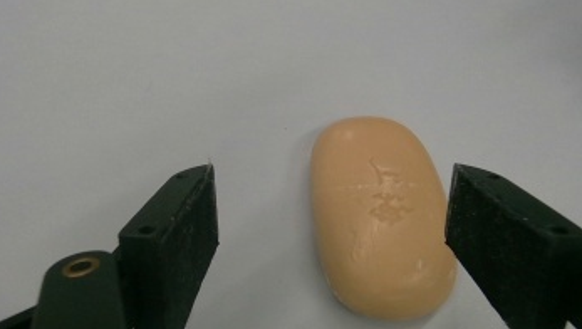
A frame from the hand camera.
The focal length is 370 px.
Where in the image can you see the soap?
[381, 215]
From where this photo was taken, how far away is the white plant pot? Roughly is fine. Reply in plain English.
I can't tell, because I don't see any white plant pot.
What's the distance to the spot at [411, 296] from the camera position? Roughly is fine. Reply in plain English.
Roughly 13 cm from the viewpoint.
